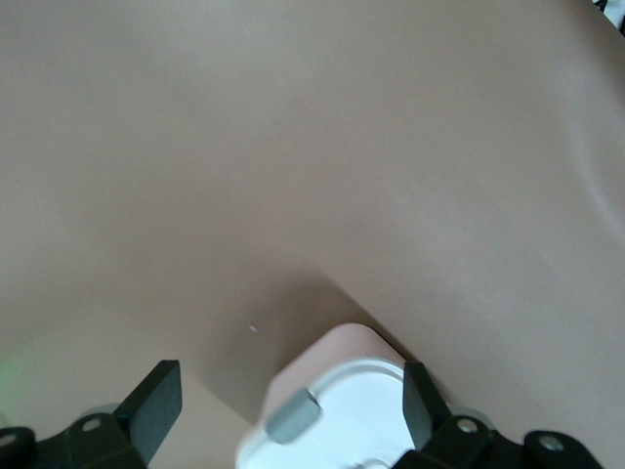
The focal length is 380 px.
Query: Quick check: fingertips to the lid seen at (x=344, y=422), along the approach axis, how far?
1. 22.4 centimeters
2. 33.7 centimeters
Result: 1
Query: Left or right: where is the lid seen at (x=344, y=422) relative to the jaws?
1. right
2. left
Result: 1
